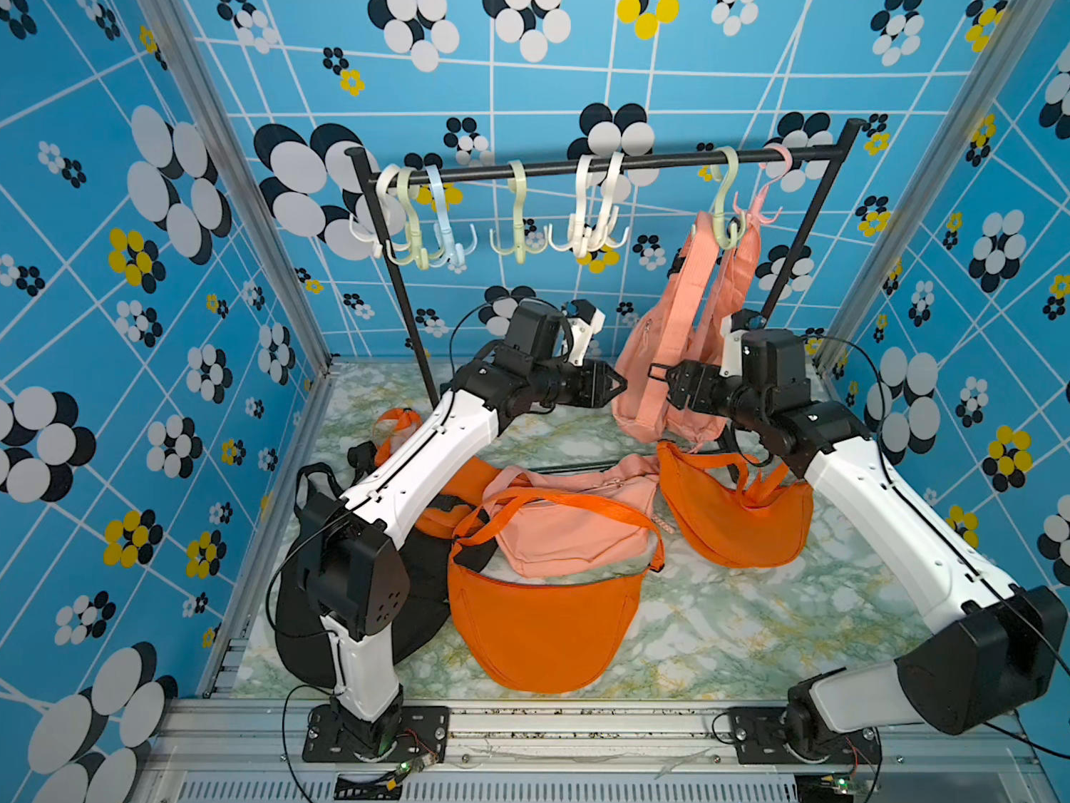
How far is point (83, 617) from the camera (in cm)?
63.6
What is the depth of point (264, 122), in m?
0.86
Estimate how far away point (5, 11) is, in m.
0.54
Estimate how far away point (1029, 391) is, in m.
0.75
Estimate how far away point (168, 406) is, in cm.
77.4
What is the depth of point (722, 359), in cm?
70.8
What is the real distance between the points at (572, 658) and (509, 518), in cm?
24.0
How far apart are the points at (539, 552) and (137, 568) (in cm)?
58.3
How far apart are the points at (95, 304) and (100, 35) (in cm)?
33.5
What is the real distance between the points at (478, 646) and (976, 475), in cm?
83.4
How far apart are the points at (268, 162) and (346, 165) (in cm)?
39.8
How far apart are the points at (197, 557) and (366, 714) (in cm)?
42.4
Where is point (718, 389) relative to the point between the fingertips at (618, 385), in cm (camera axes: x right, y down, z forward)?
12.0, 0.9, -9.4
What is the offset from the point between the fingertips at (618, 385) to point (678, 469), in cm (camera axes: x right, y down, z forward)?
13.0, 14.4, 14.5
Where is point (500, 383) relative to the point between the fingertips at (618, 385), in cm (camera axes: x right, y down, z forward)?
-16.3, 0.6, -19.9
